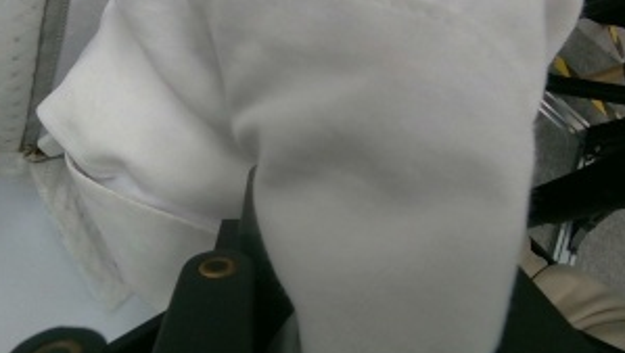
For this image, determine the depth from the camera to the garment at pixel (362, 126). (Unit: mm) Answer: around 58mm
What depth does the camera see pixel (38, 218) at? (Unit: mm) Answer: around 187mm
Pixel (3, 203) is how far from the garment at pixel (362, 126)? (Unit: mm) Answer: around 186mm
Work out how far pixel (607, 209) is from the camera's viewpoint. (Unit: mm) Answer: around 493mm
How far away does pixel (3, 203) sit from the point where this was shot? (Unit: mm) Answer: around 182mm
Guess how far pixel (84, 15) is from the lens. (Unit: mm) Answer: around 208mm
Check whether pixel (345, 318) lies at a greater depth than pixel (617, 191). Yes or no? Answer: no
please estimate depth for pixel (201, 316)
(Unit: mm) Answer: around 66mm
